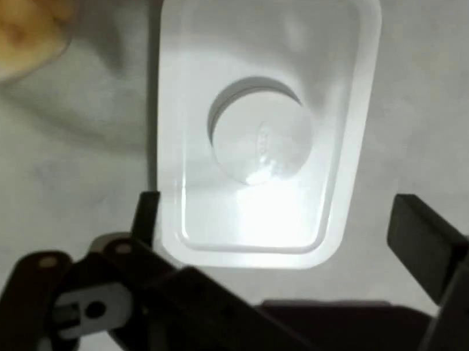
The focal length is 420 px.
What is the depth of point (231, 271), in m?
0.288
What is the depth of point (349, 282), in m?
0.293
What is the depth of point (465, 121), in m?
0.252
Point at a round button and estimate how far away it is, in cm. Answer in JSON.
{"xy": [262, 125], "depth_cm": 24.7}
